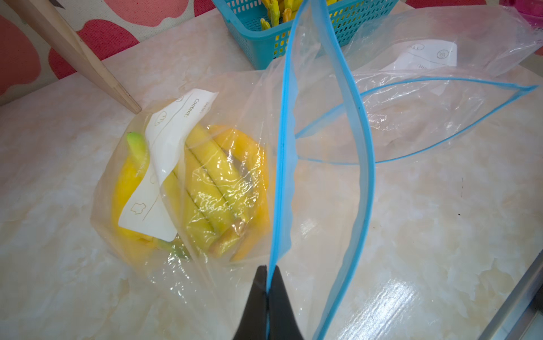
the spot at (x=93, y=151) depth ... 32.0 cm
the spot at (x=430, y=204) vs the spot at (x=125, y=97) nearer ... the spot at (x=430, y=204)
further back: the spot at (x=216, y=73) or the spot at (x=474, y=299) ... the spot at (x=216, y=73)
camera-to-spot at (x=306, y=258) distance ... 24.1 cm
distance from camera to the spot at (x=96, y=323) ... 22.2 cm
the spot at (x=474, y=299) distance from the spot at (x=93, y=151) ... 56.5 cm
